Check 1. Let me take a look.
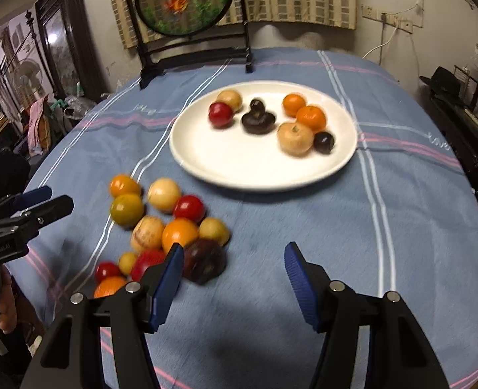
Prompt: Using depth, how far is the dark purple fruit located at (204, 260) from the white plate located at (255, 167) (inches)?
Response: approximately 5.3 in

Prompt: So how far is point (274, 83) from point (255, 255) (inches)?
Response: approximately 11.9 in

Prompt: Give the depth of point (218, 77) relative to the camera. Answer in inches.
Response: approximately 18.5 in

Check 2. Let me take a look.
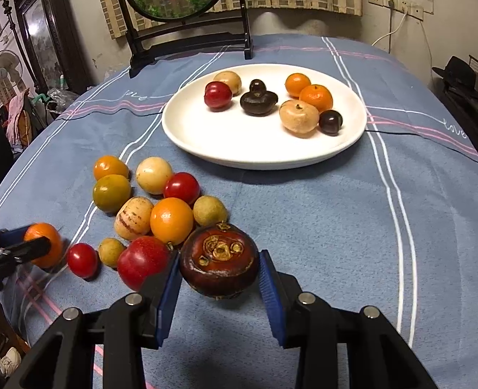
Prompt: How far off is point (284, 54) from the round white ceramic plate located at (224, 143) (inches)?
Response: approximately 14.8 in

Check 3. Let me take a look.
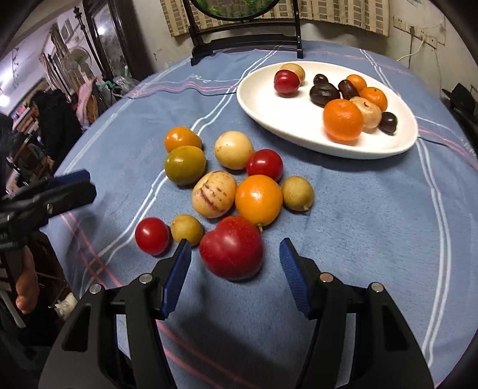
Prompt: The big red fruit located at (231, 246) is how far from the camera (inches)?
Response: approximately 4.1 in

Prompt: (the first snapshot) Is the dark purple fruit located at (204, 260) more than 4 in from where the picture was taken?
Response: yep

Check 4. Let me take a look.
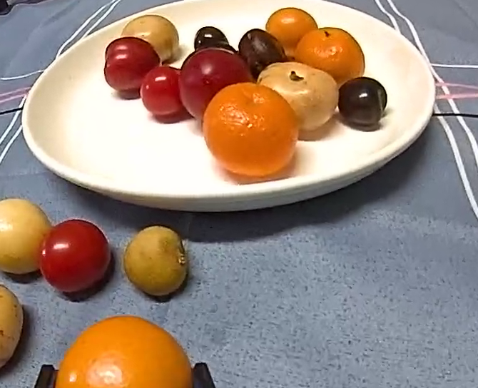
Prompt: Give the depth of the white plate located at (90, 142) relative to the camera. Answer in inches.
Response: approximately 10.1 in

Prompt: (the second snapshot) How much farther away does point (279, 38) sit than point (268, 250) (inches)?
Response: approximately 15.6 in

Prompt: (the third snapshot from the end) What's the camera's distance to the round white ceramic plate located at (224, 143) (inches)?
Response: approximately 9.7 in

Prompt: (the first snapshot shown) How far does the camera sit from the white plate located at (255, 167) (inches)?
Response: approximately 9.6 in

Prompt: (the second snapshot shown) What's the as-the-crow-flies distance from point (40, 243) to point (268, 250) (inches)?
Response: approximately 7.9 in

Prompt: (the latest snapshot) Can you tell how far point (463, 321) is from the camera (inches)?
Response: approximately 6.1 in

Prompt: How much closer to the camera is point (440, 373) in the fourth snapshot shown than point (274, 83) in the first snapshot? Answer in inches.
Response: 7.4 in

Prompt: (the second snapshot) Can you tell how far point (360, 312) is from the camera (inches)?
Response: approximately 2.7 in

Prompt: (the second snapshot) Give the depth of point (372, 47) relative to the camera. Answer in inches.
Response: approximately 19.2 in

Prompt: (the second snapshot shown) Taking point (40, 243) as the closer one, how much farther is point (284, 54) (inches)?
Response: approximately 12.6 in

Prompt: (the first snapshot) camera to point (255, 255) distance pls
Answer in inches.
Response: approximately 7.0 in

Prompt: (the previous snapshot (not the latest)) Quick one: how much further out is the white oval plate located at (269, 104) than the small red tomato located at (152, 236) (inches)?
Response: approximately 3.9 in

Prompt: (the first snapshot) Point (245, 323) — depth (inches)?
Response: approximately 5.6 in

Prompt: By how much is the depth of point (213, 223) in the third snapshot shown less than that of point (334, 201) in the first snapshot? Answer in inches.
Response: 1.9 in

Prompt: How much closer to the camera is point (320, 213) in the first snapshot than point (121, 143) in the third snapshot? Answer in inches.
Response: 2.9 in

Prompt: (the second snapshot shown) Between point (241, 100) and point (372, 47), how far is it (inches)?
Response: approximately 22.7 in

